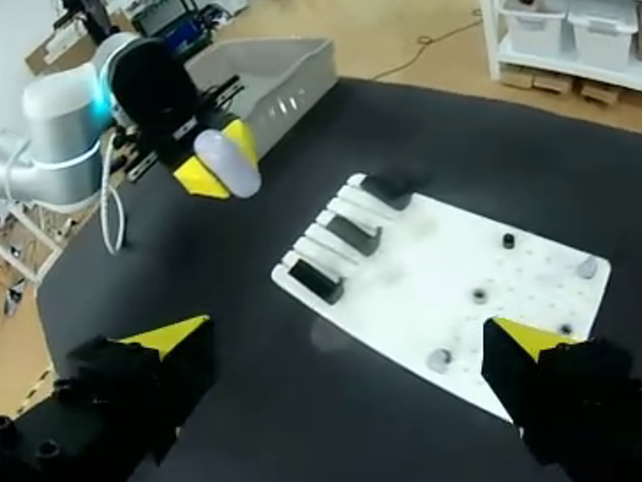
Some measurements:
Relative to the camera, the spot at <399, 271> sits at a depth of 13.5 inches.
Depth comparison of the spot at <231, 371> and the spot at <138, 304>: the farther is the spot at <138, 304>.
The distance between the camera and the spot at <94, 309> comes out to 19.2 inches.
The z-distance from the camera to the spot at <221, 66> is 29.0 inches.
The Euclidean distance from the spot at <320, 380> to the spot at <591, 228> measures 11.3 inches.
